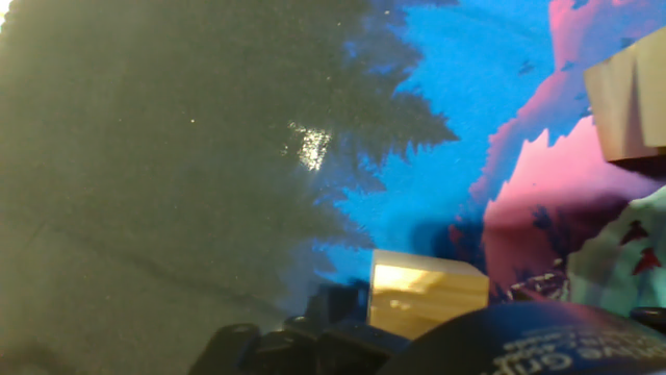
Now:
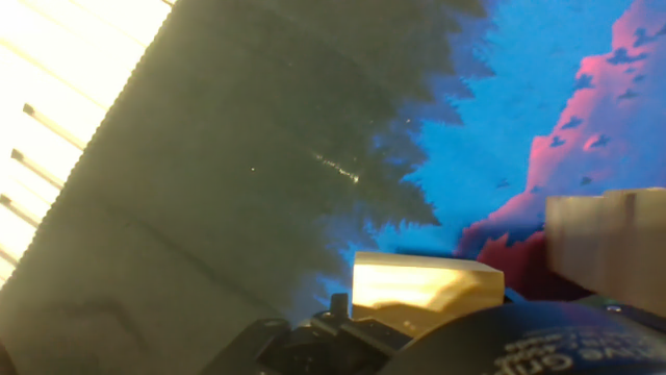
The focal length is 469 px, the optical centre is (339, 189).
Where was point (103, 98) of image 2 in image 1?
out of view
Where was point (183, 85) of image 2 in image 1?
[72, 30]
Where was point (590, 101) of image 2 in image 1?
out of view
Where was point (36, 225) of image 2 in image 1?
out of view
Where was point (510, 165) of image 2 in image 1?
[529, 41]
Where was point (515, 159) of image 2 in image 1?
[534, 33]
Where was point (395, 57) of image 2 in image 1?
out of view
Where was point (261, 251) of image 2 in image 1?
[229, 230]
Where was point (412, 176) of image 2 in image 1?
[408, 84]
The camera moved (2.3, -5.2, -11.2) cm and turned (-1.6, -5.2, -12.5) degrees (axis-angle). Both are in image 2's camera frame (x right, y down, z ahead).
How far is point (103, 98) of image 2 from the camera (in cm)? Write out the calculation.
Match in image 1: out of view, so can't triangulate
Depth by eye ~ 44.8 cm
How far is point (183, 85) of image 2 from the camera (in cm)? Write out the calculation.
Match in image 1: (72, 30)
Lens distortion: small
With the camera's turn undone = (72, 30) rotated by (1.6, 5.2, 12.5) degrees = (163, -26)
Parallax in y = -26 - 85 = -111 px
Pixels from centre = -26 - 189 = -215 px
Depth = (focal length * move down - pixels from centre * move ahead) / parallax = (469 * (-5.2) - (-215) * (-11.2)) / (-111) = (-2438.8 - 2408) / (-111) = -4846.8 / (-111) = 43.7 cm
